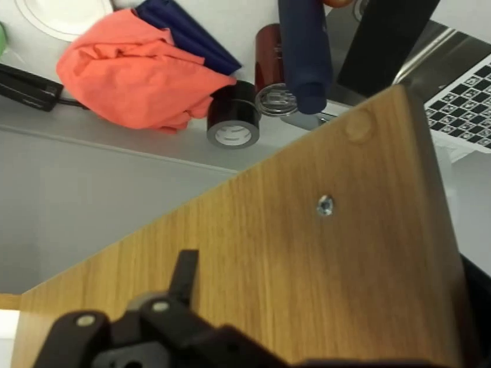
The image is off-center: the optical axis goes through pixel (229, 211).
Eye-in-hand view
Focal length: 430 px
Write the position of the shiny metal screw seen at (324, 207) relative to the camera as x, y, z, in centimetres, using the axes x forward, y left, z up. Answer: (16.2, -3.6, 0.1)
